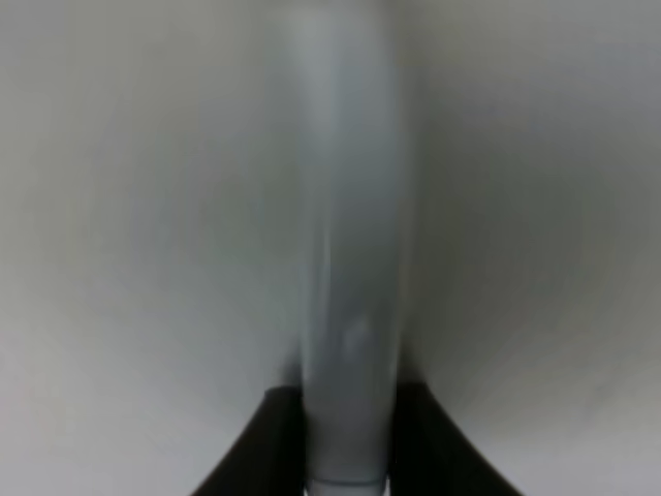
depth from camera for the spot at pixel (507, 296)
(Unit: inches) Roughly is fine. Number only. 4
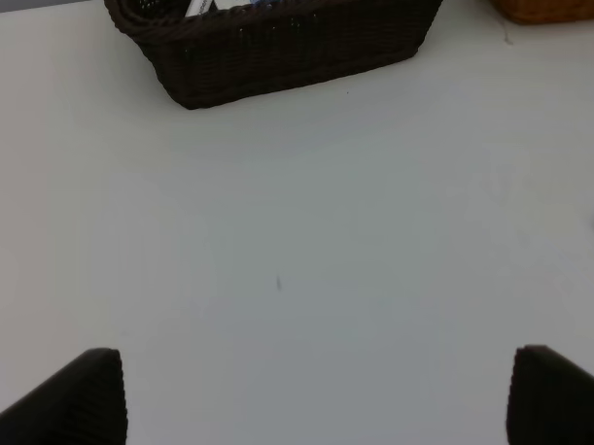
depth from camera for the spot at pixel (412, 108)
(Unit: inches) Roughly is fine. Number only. 20
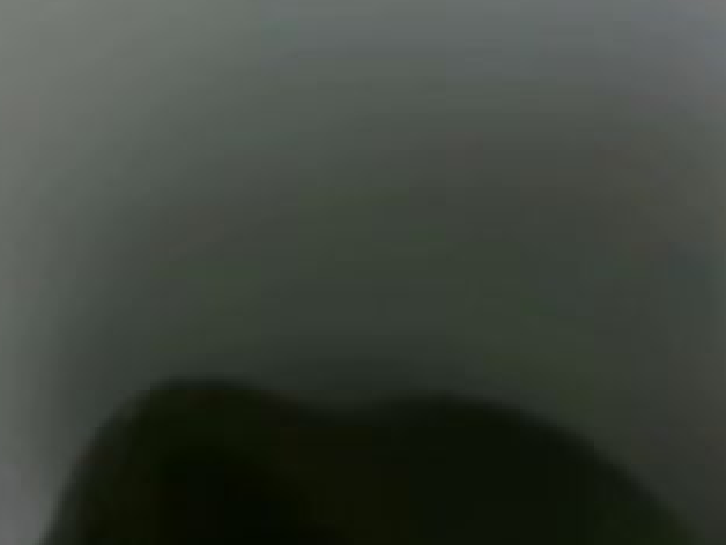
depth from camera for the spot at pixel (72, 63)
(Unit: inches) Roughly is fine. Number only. 4
